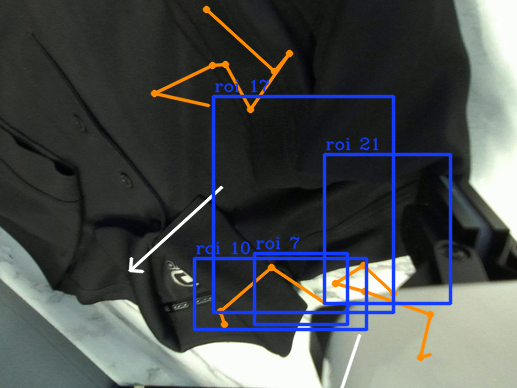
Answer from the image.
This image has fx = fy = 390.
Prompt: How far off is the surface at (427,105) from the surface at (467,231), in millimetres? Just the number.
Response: 61

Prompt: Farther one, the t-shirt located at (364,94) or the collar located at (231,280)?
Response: collar

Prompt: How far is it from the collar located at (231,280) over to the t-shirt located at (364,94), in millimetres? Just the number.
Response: 150

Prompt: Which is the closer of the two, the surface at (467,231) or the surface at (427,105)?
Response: surface at (467,231)

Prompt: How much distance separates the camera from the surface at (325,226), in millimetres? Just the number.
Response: 227

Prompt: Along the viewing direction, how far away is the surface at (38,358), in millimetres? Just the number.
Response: 580

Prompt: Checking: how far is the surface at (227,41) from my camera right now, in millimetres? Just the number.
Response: 193

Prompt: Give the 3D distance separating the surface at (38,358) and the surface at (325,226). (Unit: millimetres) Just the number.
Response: 550

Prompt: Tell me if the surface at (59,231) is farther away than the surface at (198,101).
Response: Yes

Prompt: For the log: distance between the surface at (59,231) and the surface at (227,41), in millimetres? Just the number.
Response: 269

